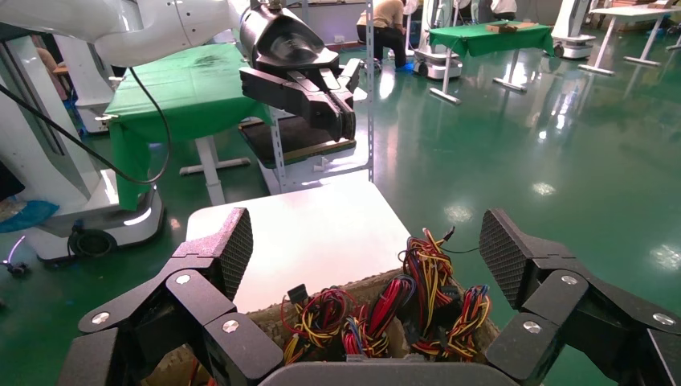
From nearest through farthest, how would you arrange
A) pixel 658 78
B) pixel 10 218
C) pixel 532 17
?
1. pixel 10 218
2. pixel 658 78
3. pixel 532 17

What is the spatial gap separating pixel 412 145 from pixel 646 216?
162.7cm

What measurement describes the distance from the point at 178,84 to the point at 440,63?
138.08 inches

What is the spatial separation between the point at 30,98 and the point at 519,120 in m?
3.60

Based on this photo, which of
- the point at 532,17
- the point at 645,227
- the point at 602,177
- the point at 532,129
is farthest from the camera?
the point at 532,17

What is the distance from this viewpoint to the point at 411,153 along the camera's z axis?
113.07 inches

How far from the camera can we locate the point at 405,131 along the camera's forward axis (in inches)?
126.86

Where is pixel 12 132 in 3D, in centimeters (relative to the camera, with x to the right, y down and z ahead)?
(-143.4, -28.0, 150.6)

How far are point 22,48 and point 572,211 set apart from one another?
2.94m

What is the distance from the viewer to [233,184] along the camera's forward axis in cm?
253.0

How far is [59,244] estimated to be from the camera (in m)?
1.87

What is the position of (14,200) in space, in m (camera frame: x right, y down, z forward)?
(-1.572, 0.018, 1.658)

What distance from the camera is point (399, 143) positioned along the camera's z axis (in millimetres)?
3032

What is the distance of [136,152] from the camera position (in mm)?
1382

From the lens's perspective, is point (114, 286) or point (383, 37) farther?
point (383, 37)

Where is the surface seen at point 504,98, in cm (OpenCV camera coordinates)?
(182.1, -110.8, 392.8)

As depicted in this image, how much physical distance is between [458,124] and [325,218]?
2697 mm

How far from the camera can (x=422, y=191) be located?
94.28 inches

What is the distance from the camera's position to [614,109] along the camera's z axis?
3.55 metres

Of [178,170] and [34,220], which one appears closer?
[34,220]

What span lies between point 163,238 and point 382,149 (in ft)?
5.76

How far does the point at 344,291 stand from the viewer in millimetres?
390
